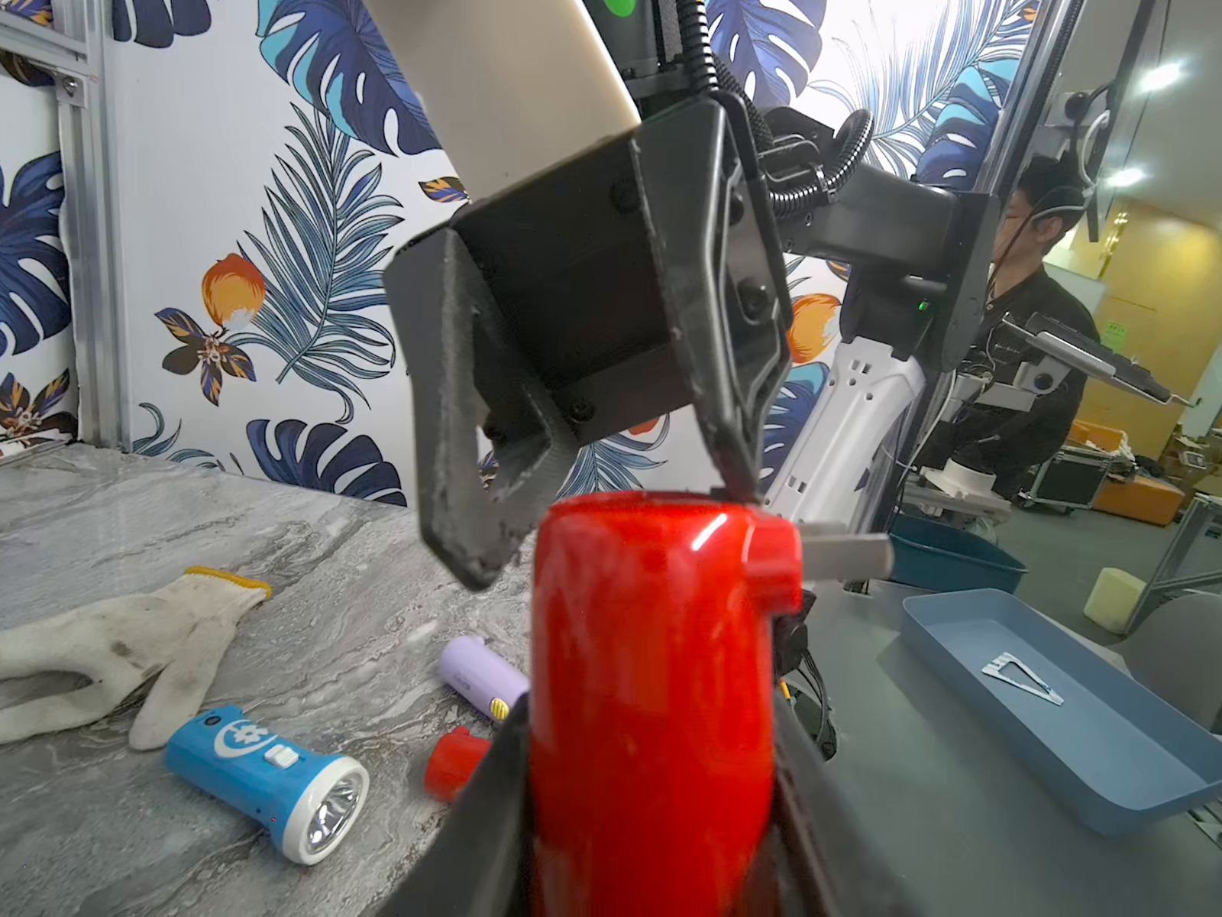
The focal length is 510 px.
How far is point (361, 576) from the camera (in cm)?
51.1
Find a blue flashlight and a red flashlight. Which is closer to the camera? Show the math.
Blue flashlight: at (267, 773), depth ≈ 28.9 cm
Red flashlight: at (646, 635), depth ≈ 6.4 cm
Comparison: 6.4 < 28.9
Closer to the camera: red flashlight
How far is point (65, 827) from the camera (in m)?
0.272
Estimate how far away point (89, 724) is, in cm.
32.1
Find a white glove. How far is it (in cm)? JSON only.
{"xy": [107, 644], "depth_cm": 34.3}
